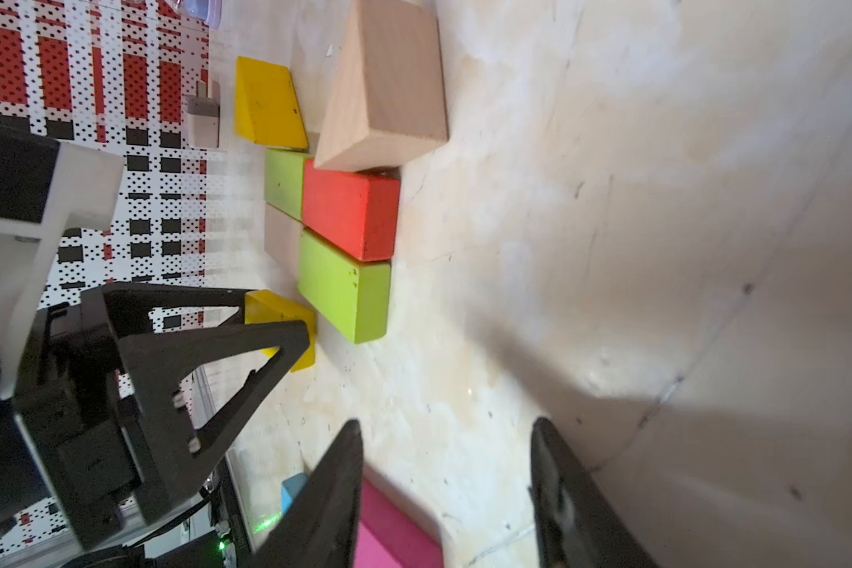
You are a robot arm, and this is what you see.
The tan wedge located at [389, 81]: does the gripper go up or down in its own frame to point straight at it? For pointing at the tan wedge located at [389, 81], the required vertical shift in the end effector's frame is up.
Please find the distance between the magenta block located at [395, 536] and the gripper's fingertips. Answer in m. The fingertips are 0.068 m from the magenta block located at [395, 536].
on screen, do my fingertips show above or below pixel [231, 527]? In the photo, the fingertips are above pixel [231, 527].
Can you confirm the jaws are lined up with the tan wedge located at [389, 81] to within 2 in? No
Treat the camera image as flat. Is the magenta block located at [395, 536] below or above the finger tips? The magenta block located at [395, 536] appears below the finger tips in the camera image.
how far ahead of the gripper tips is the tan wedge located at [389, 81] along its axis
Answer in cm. Around 5.3 cm forward.
